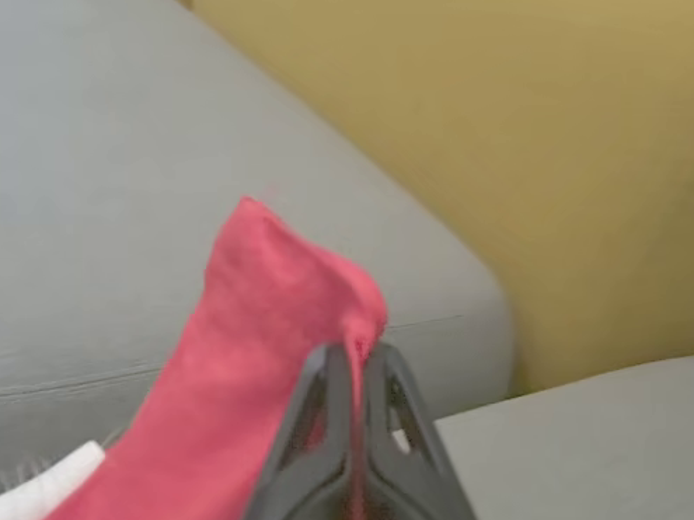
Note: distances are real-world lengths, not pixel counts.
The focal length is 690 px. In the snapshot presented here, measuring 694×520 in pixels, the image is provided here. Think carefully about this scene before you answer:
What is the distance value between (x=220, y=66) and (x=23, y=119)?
0.36 meters

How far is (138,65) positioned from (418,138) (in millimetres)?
361

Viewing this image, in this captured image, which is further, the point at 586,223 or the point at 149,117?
the point at 149,117

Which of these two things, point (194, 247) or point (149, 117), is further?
point (149, 117)

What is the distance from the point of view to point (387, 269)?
606 mm

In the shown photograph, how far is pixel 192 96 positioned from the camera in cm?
82.7

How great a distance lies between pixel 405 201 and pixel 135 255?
0.33 metres

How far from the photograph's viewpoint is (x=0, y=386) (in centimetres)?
41.4

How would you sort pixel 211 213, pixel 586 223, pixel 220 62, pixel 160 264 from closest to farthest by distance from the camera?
pixel 160 264 → pixel 211 213 → pixel 586 223 → pixel 220 62

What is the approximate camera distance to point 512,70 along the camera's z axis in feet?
2.38

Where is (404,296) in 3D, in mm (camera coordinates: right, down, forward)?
(49, 32, 586)

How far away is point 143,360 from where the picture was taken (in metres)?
0.46

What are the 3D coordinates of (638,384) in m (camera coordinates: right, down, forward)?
(0.232, 0.099, 0.534)

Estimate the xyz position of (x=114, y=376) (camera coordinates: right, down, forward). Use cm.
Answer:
(-15.3, 7.7, 44.6)

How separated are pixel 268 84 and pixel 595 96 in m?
0.49

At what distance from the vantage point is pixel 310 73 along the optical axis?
105.3cm

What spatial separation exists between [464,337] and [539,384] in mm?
167

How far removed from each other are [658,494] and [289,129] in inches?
22.83

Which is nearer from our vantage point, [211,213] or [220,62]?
[211,213]

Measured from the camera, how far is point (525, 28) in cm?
71.4

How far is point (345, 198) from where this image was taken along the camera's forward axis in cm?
69.5

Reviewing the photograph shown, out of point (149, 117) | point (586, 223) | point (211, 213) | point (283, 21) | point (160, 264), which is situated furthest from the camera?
point (283, 21)

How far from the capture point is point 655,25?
0.60 metres
